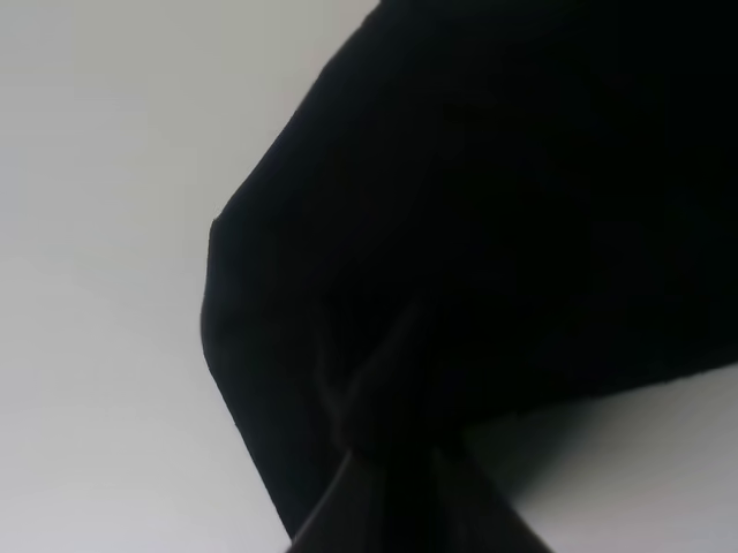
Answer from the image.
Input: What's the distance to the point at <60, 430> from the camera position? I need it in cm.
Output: The point at <60, 430> sits about 32.2 centimetres away.
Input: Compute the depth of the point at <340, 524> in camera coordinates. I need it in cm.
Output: 9.2 centimetres or so.
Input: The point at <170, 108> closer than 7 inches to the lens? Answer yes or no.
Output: No.
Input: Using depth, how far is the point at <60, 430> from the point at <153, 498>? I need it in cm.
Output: It comes to 5.4 centimetres.
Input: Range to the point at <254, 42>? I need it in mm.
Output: About 329 millimetres from the camera.
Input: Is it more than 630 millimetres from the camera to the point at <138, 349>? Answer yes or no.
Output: No.
